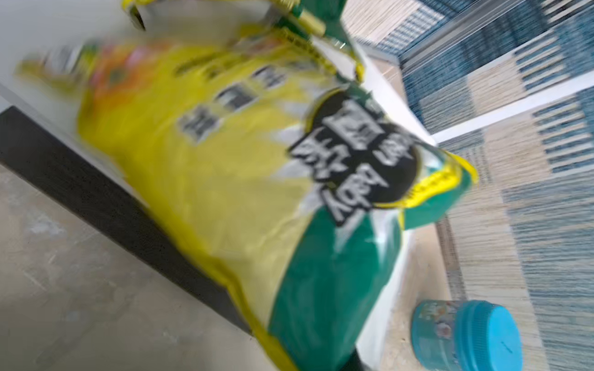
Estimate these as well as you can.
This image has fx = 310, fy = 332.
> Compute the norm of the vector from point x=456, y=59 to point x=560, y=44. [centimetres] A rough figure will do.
About 18 centimetres.
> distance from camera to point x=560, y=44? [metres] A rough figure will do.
About 0.43 metres.
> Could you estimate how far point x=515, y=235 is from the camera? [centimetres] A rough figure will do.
About 50 centimetres.
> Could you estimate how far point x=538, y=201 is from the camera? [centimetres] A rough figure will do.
About 47 centimetres.
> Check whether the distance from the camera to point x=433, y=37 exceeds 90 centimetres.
Nope.
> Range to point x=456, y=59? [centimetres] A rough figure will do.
About 58 centimetres.
